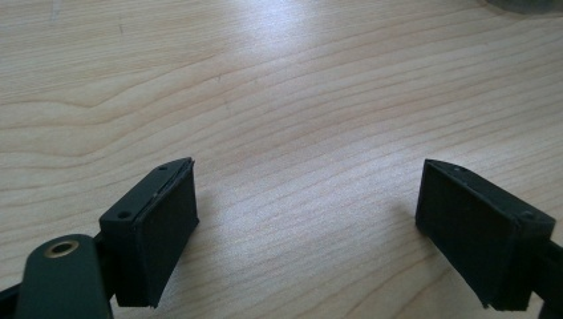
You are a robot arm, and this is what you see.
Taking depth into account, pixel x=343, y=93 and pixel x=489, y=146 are 64 mm apart.
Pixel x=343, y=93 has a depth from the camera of 130 mm.
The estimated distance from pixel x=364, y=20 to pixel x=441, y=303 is 136 mm.
